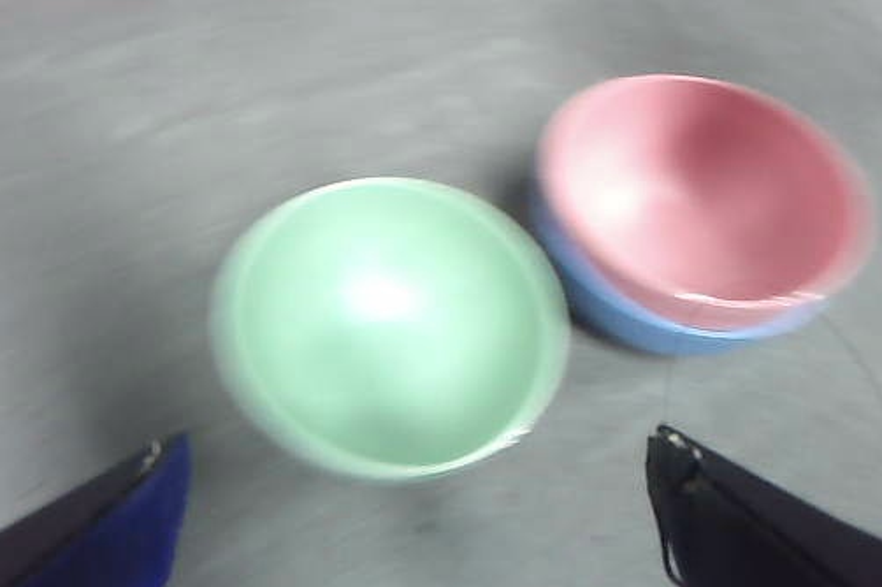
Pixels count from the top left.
How far away along the pointing direction is the red bowl at column 696, row 206 from the gripper fingertips? Answer: 344 millimetres
Quick one: depth of the blue bowl at column 638, row 324? Answer: 385 millimetres
The green bowl at column 389, row 324 is how far from the camera? Answer: 424 millimetres
